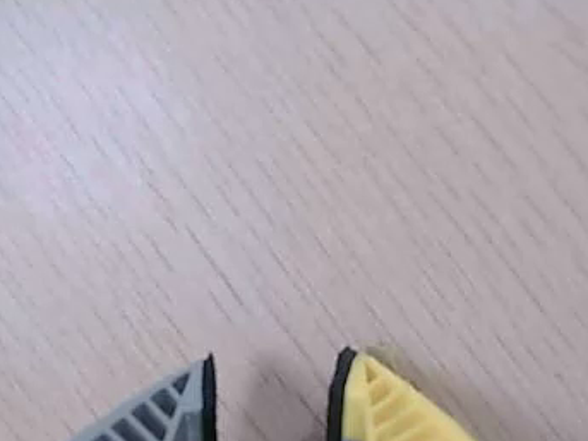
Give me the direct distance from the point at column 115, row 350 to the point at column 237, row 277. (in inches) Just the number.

1.0

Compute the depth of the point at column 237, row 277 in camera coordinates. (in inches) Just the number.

5.1

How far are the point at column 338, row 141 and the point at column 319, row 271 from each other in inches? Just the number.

0.8

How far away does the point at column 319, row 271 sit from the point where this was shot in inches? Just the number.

5.0

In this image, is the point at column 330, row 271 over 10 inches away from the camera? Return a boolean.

False

